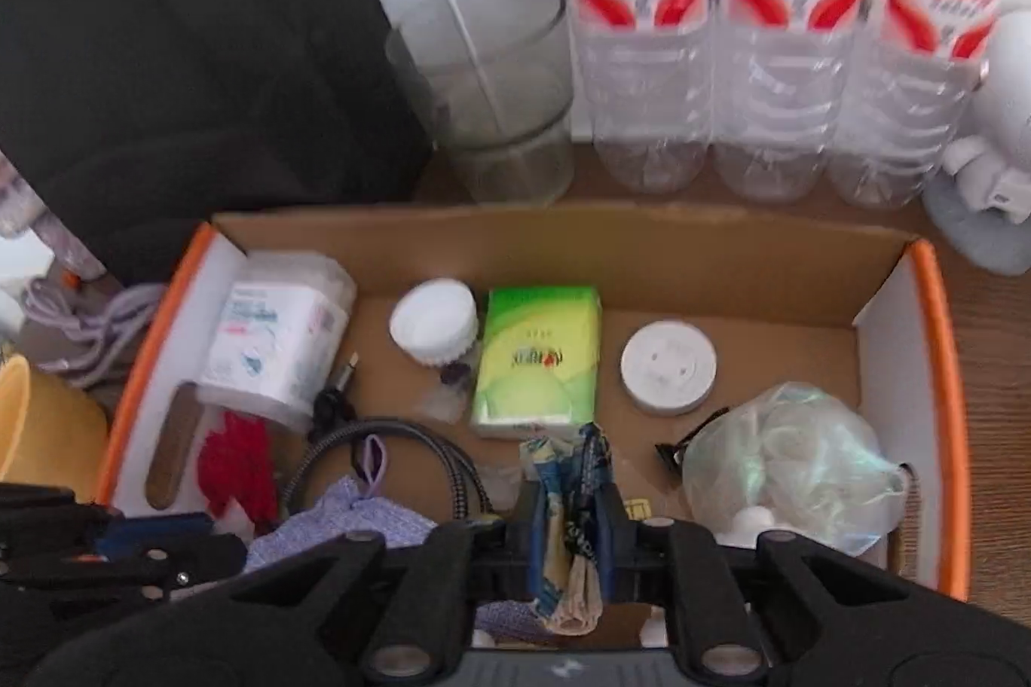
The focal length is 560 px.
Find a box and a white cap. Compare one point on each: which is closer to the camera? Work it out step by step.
Box: at (840, 308), depth ≈ 22.5 cm
White cap: at (435, 322), depth ≈ 25.4 cm
Depths: 22.5 < 25.4
Answer: box
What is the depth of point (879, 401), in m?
0.20
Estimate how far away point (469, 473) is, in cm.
22.6
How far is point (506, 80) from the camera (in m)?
0.21
